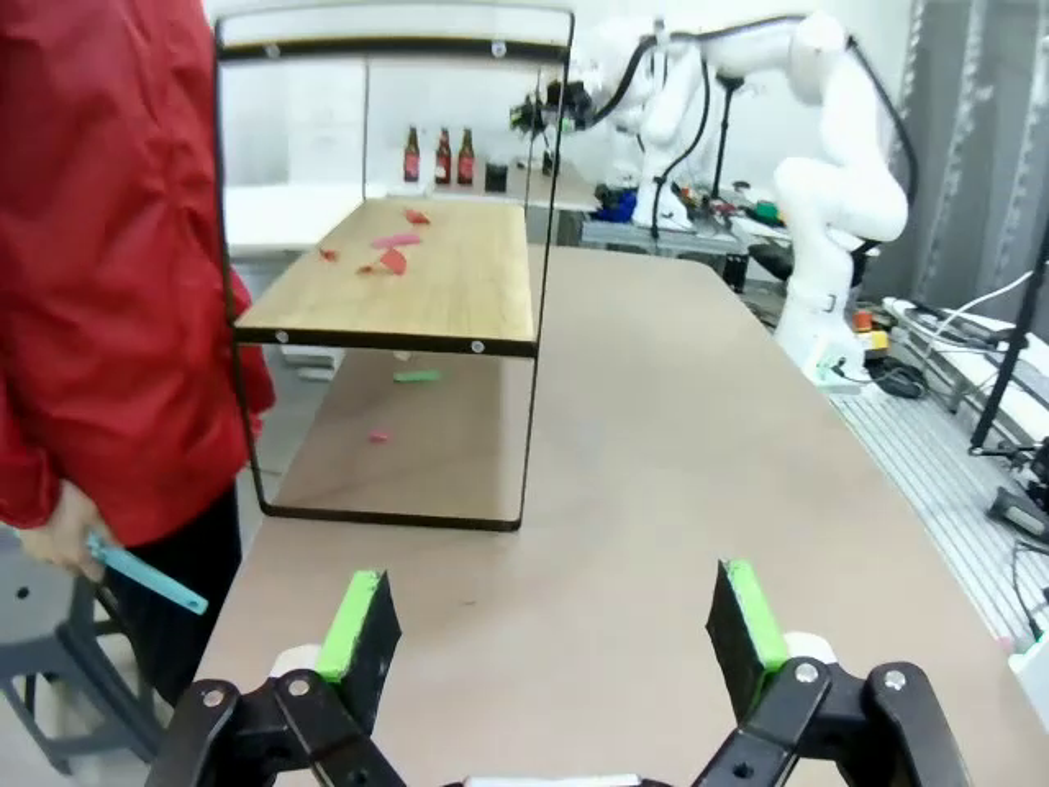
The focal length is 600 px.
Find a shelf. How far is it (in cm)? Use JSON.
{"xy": [467, 287], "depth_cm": 44.1}
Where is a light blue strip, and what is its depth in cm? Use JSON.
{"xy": [148, 574], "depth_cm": 53.2}
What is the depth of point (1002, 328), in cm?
119.2
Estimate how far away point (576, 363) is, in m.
0.71
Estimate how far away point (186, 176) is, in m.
0.49
